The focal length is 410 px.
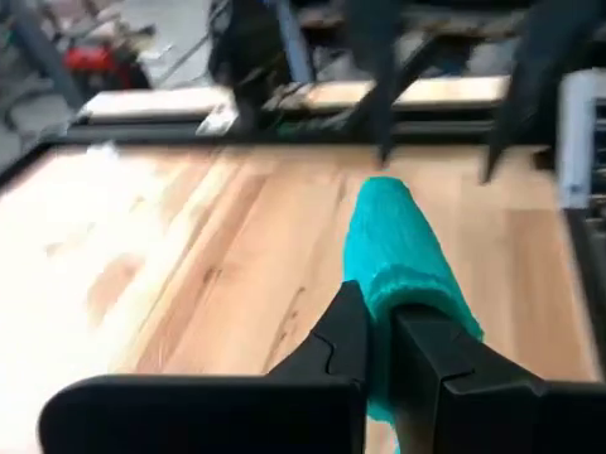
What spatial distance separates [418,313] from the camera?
8.2cm

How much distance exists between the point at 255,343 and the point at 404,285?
27.1 centimetres

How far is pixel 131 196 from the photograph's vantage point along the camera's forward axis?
0.536m

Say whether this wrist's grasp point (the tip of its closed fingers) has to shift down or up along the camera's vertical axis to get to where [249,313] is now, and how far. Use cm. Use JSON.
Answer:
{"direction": "down", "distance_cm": 5.6}

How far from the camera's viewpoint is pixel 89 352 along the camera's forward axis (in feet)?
1.199

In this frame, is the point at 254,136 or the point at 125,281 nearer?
the point at 125,281

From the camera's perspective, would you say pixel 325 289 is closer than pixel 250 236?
Yes

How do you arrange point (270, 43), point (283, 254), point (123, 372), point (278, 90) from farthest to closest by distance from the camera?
point (278, 90) > point (270, 43) > point (283, 254) > point (123, 372)

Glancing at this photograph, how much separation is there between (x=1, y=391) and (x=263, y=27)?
0.430 metres

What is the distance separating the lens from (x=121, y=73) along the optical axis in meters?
2.452

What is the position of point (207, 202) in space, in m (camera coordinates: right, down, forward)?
(-0.112, -0.029, 0.495)

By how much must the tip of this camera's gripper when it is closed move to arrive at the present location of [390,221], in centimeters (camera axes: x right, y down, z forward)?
(0.6, -2.2, 0.3)

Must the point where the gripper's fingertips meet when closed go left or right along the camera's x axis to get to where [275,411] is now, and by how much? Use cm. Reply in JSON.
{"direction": "left", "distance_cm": 2.0}

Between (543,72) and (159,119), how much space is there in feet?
1.962

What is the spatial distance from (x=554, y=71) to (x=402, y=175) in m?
0.283

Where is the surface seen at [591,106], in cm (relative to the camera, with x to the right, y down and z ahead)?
(27.3, -11.4, 36.5)

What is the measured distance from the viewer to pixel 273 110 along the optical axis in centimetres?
54.8

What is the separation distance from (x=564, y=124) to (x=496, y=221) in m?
0.117

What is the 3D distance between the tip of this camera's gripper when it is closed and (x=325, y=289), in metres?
0.256

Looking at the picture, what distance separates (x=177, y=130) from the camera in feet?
1.996

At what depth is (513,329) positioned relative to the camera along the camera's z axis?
295 mm

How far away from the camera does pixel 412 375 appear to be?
7.1cm

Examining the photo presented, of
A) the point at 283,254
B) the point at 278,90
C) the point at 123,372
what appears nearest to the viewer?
the point at 123,372

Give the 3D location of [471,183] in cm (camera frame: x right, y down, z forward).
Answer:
(17.9, -4.6, 42.2)

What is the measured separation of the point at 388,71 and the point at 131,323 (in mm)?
318

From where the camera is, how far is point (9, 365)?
0.374 meters
